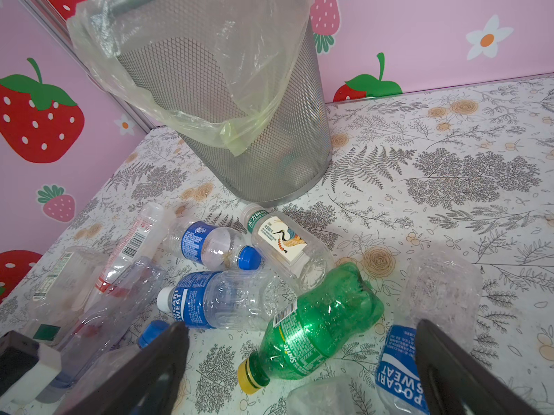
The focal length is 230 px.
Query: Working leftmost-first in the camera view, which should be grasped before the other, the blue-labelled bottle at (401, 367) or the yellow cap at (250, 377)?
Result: the yellow cap
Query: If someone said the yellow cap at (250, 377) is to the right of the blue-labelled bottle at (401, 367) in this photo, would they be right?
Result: no
